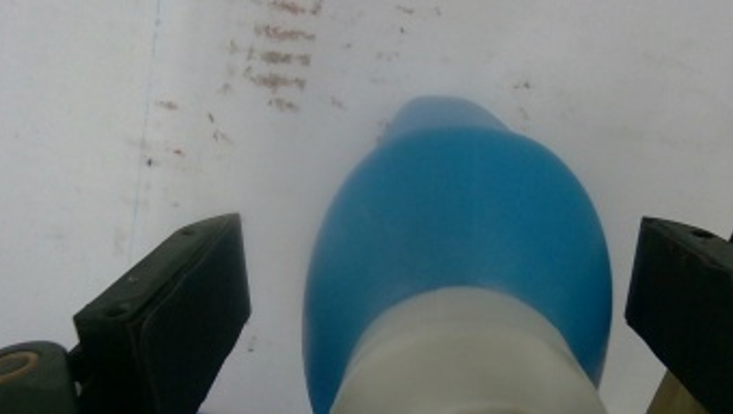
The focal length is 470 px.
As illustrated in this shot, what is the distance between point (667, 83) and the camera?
210 mm

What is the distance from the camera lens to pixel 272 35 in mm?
228

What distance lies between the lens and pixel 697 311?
0.08 m

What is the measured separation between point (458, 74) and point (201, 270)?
0.570 feet

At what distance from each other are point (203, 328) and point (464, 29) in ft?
0.61

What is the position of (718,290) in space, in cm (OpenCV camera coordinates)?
(5.7, 1.3, 7.2)

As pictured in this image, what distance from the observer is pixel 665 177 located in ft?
0.72

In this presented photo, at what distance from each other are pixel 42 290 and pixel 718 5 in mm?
377

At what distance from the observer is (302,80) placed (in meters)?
0.23

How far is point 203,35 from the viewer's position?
0.23 metres

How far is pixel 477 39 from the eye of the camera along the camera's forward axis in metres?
0.22

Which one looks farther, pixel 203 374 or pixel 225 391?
pixel 225 391

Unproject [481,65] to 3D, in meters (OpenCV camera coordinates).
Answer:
(0.055, -0.067, 0.219)

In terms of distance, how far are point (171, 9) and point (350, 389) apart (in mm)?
232

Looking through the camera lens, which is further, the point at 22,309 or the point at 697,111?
the point at 22,309

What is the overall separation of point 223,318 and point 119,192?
7.81 inches

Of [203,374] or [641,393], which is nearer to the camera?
[203,374]

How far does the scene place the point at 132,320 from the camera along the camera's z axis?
64mm

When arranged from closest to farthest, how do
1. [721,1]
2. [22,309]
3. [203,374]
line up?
[203,374]
[721,1]
[22,309]

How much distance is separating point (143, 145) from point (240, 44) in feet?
0.24

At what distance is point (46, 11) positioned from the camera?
9.37 inches

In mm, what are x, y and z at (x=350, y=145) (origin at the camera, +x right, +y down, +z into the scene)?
(-8, -31, 235)

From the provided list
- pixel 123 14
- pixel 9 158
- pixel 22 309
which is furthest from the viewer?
pixel 22 309
